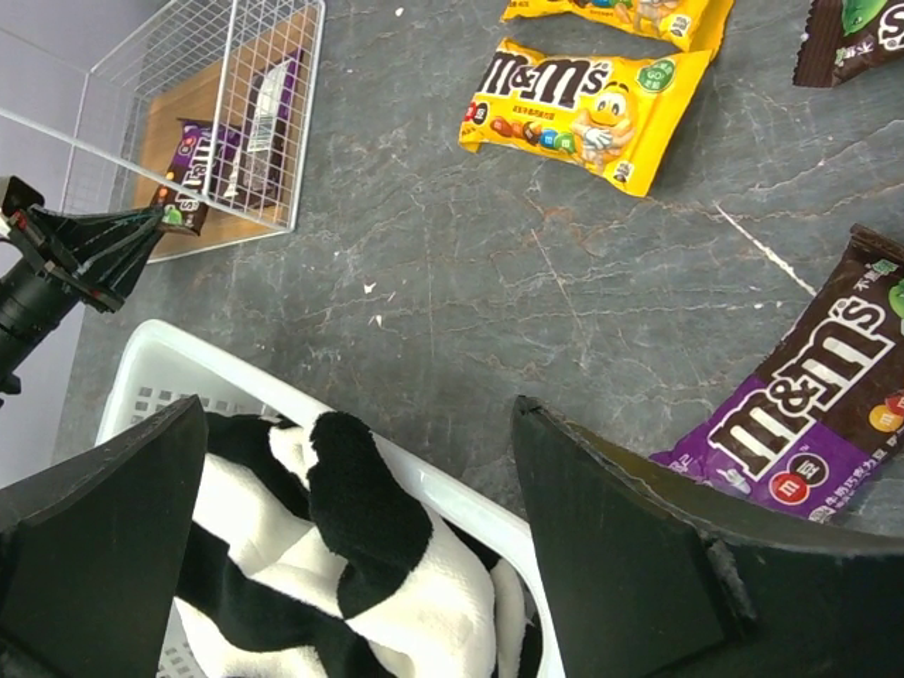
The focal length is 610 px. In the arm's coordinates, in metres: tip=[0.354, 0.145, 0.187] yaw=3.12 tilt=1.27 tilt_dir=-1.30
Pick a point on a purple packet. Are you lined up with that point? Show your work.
Purple packet: at (853, 384)
Going straight down, the gripper lands at: (632, 454)
Gap right in the picture ≈ 0.085 m
Gap up in the picture ≈ 0.017 m
Picture right, in the arm's axes = (cos(yaw), sin(yaw)) = (cos(3.12), sin(3.12)) = (-1.000, 0.022)
Picture up, in the arm's axes = (-sin(yaw), cos(yaw)) = (-0.022, -1.000)
Move = gap right × picture right + gap up × picture up = 0.085 × (-1.000, 0.022) + 0.017 × (-0.022, -1.000) = (-0.085, -0.015) m
Goal = tip + move = (0.354, 0.145) + (-0.085, -0.015) = (0.269, 0.130) m
Length of the move = √((-0.085)² + (-0.015)²) = 0.086 m
Lined up (within 0.02 m)? 0.086 ≥ 0.02, so no
